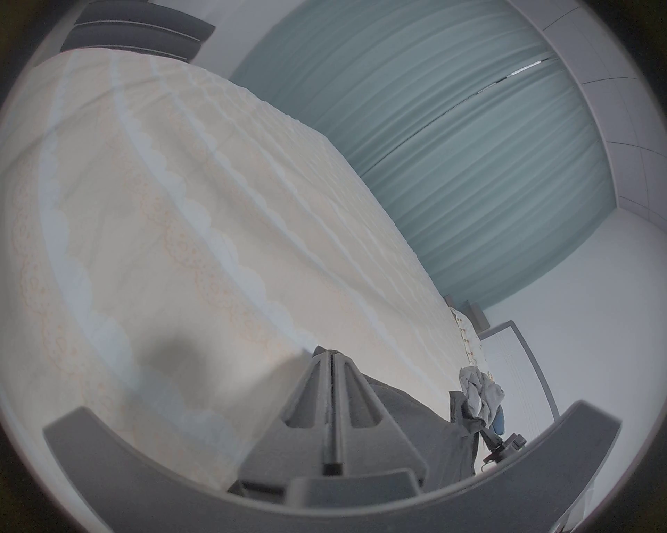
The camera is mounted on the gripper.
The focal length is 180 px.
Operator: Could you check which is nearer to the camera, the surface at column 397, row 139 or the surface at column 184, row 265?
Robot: The surface at column 184, row 265, it seems.
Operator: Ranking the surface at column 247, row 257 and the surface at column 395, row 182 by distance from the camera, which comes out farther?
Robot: the surface at column 395, row 182
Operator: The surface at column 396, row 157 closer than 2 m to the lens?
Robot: Yes
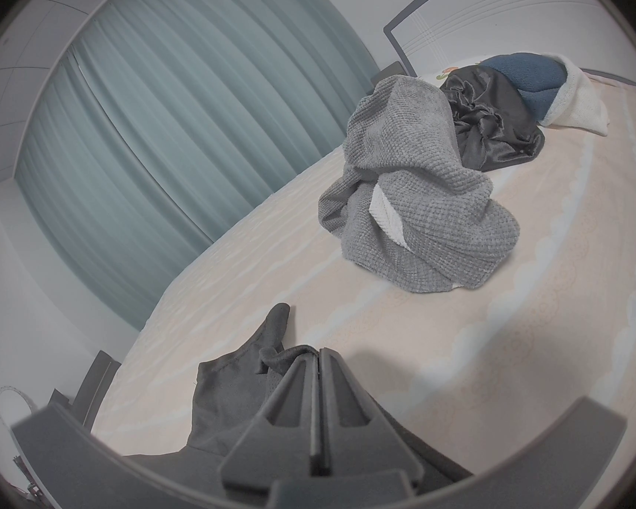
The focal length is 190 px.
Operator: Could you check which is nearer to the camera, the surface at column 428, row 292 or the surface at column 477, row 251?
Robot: The surface at column 477, row 251, it seems.
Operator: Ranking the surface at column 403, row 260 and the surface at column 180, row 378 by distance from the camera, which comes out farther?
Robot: the surface at column 180, row 378
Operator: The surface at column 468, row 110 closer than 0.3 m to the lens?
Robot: Yes
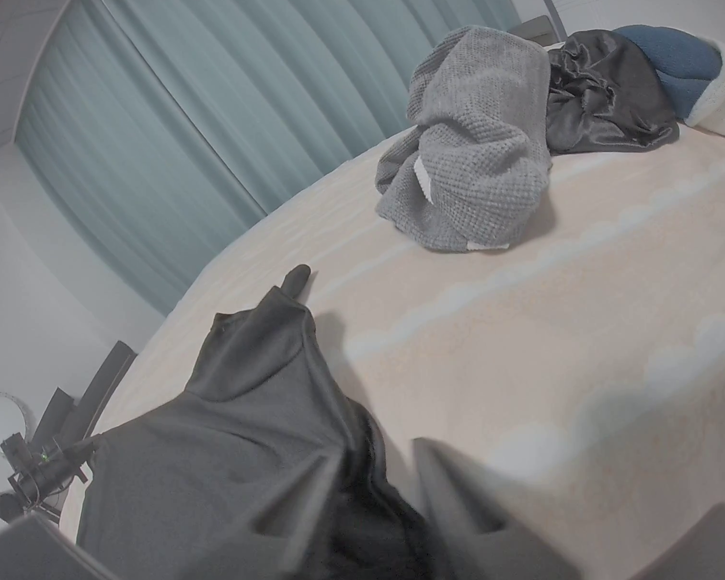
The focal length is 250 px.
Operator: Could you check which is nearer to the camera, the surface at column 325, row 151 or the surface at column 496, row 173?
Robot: The surface at column 496, row 173, it seems.
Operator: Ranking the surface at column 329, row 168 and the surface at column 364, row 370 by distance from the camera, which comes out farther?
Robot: the surface at column 329, row 168
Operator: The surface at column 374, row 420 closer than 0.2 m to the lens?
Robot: Yes
